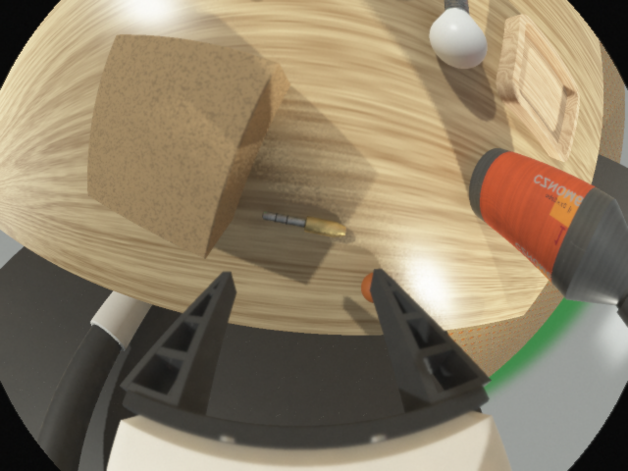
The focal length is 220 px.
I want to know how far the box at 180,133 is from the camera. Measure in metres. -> 0.073 m
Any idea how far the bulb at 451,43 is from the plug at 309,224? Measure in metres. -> 0.146 m
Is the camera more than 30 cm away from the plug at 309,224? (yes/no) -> No
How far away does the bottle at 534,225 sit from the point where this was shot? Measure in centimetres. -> 7.5 cm
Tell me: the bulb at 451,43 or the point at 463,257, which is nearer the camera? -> The bulb at 451,43
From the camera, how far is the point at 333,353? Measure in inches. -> 16.5 in
